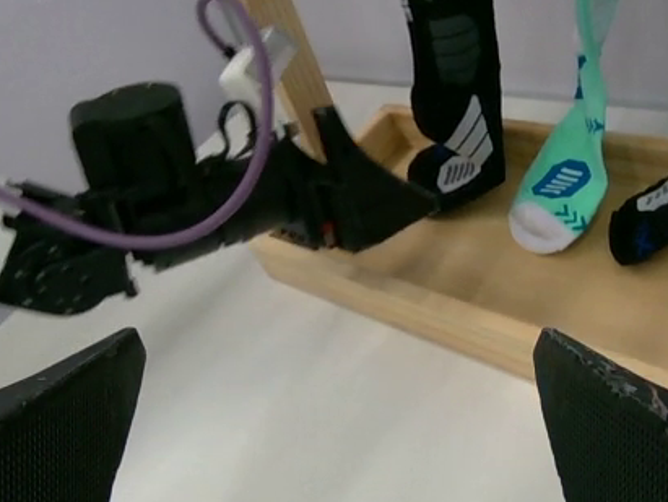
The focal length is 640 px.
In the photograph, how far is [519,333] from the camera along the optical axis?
43.5cm

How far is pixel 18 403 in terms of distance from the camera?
9.8 centimetres

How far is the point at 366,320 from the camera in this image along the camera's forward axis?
1.855ft

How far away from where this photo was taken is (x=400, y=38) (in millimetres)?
825

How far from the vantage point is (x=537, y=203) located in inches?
21.26

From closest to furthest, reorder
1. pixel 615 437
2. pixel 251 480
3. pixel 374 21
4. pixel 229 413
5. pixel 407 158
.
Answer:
pixel 615 437 < pixel 251 480 < pixel 229 413 < pixel 407 158 < pixel 374 21

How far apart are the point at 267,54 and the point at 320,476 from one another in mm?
301

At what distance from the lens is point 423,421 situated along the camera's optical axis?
471 mm

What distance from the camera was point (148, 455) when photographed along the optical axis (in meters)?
0.54

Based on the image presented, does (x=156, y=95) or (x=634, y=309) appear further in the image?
(x=634, y=309)

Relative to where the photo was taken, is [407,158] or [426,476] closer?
[426,476]

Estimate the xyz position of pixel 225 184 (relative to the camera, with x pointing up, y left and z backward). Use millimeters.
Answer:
(44, 71, -423)

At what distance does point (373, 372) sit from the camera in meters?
0.52

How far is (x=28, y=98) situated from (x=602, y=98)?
679mm

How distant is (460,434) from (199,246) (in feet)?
0.74

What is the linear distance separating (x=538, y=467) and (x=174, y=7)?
79.7cm

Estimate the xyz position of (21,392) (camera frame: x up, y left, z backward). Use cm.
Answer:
(-2.3, 5.0, -10.3)

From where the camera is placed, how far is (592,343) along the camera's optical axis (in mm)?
461

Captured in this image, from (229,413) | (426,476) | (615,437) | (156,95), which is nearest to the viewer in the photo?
(615,437)

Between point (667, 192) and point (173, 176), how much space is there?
0.36 m

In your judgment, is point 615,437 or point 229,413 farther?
point 229,413

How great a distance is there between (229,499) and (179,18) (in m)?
0.71

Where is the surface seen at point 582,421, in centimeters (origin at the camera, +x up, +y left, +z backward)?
(-3.2, -4.7, -11.8)
